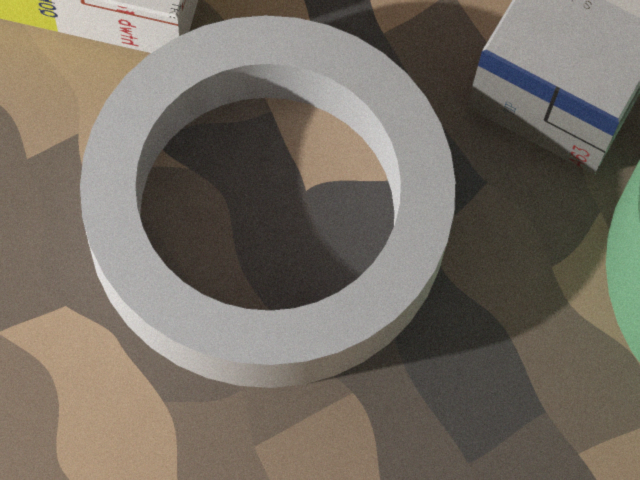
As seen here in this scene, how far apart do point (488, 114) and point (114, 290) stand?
128 mm

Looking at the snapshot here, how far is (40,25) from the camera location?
0.56m

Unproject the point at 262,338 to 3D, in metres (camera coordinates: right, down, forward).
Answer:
(-0.016, 0.027, 0.505)

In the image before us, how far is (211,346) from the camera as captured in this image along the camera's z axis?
0.50 metres

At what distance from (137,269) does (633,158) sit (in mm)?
156

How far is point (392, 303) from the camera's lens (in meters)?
0.51

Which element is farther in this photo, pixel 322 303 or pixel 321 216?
pixel 321 216

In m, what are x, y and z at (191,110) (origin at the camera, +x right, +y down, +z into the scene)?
(-0.039, -0.039, 0.545)

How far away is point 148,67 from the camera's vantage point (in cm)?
53.2

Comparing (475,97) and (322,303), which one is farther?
(475,97)

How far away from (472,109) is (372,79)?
1.54 inches

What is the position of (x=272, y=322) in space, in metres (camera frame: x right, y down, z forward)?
(-0.013, 0.023, 0.507)

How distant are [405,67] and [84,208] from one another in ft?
0.37

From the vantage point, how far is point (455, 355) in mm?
530

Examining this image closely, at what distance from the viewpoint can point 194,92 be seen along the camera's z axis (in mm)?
535

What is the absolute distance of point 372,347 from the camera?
520mm

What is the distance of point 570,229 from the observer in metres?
0.55

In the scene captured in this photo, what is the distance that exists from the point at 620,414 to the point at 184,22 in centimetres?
17.4

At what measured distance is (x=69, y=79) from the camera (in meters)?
0.56

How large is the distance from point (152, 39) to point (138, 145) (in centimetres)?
4.3
